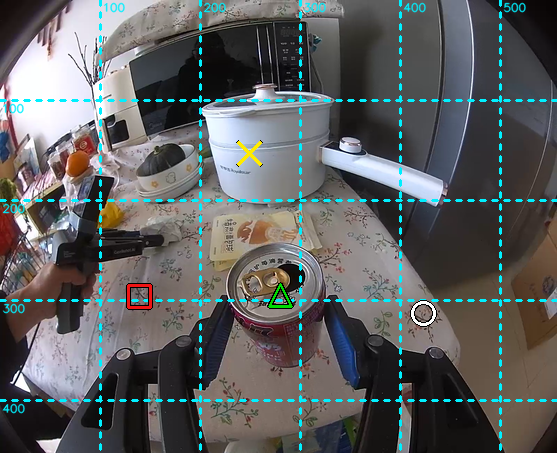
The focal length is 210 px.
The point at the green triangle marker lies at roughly four inches from the camera.
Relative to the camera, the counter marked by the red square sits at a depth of ten inches.
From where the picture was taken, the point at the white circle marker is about eight inches away.
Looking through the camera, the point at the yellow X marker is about twelve inches away.
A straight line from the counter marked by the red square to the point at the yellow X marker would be ten inches long.
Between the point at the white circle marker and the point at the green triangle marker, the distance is eight inches.
